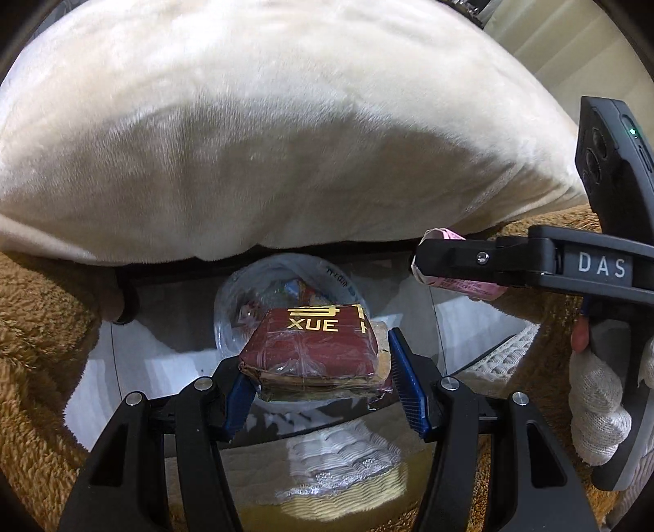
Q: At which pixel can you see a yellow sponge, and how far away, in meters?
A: I can't find the yellow sponge in this picture.
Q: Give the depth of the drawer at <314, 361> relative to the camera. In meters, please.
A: No drawer in view, so I can't say.
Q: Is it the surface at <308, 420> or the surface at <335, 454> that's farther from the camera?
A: The surface at <308, 420> is more distant.
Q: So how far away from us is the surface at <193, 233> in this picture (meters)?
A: That's 0.159 metres.
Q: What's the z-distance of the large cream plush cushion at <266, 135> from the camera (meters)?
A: 0.105 metres, roughly.
